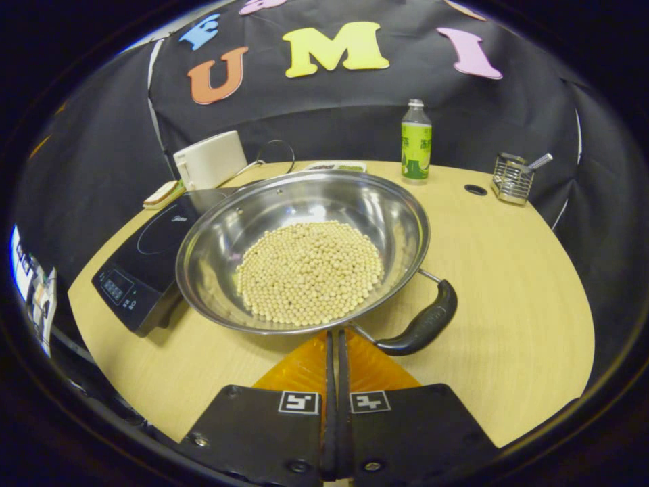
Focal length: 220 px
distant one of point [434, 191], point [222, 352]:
point [434, 191]
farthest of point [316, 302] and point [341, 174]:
point [341, 174]
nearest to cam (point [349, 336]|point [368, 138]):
point [349, 336]
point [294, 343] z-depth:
18.5 cm
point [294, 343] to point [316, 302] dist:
5.1 cm
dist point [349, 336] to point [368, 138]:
70.0 cm
